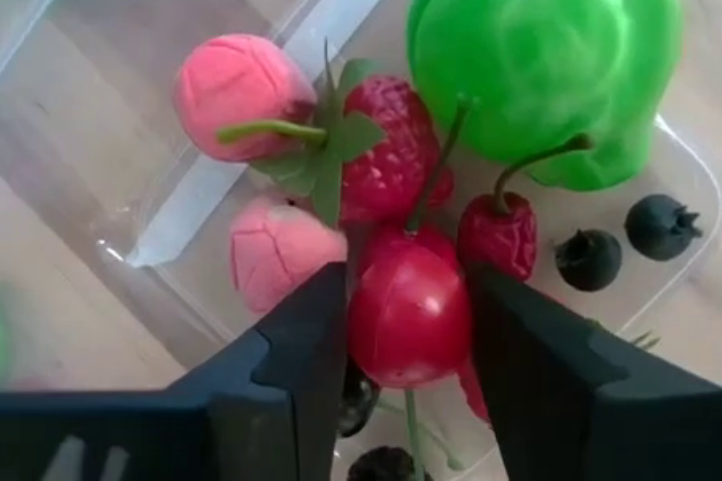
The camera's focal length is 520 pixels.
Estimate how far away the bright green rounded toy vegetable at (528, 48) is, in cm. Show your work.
Actual span ≈ 4.6 cm
Endpoints: (406, 48), (681, 48)
Span in pixels = 681 - 406 = 275 px
Distance = focal length · actual span / span in pixels = 520 · 4.6 / 275 = 8.7 cm
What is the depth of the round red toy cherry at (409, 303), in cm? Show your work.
Actual span ≈ 2.6 cm
Endpoints: (409, 246), (409, 388)
Span in pixels = 388 - 246 = 142 px
Distance = focal length · actual span / span in pixels = 520 · 2.6 / 142 = 9.5 cm
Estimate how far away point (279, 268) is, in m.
0.11
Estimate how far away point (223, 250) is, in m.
0.14
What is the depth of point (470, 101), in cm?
8.8
